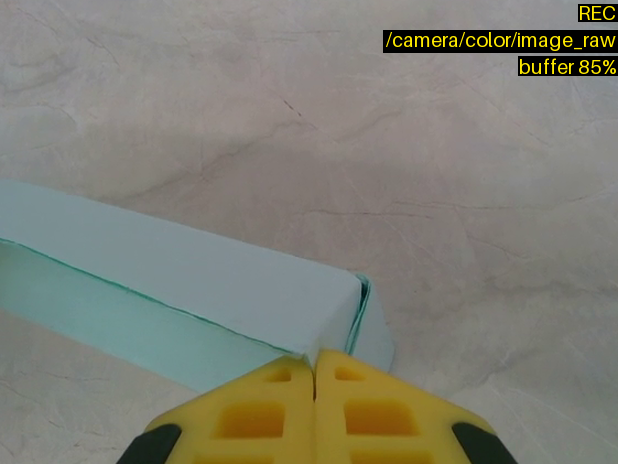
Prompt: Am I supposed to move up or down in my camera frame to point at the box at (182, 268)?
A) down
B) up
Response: B

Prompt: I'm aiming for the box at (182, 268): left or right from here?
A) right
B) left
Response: B

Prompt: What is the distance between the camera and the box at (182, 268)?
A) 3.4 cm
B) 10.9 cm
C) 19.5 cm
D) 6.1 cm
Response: B

